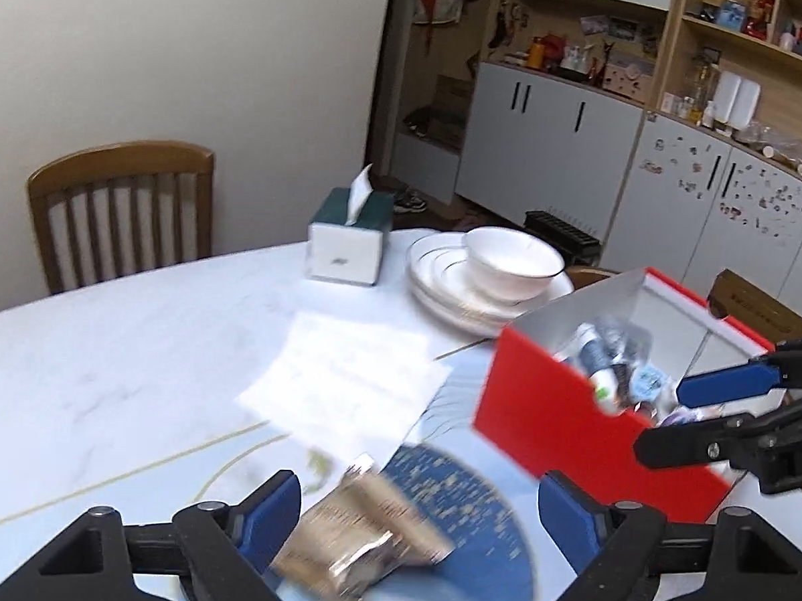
Q: Grasp planning: width of the green tissue box at (349, 235)? Use cm.
A: 9.3 cm
Q: Which sits closer to the camera, the green tissue box at (349, 235) or the silver-brown foil packet at (359, 533), in this frame?
A: The silver-brown foil packet
